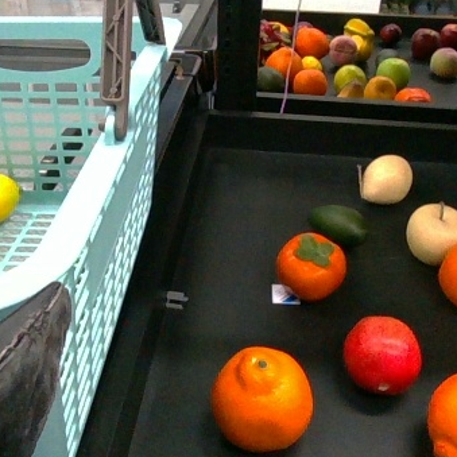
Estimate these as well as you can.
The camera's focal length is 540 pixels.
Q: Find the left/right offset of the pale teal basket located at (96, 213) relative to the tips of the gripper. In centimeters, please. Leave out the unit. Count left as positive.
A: 6.5
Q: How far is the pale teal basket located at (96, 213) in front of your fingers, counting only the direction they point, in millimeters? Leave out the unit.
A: 108
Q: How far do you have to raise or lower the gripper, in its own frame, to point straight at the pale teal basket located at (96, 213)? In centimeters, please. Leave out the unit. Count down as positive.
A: 4.8
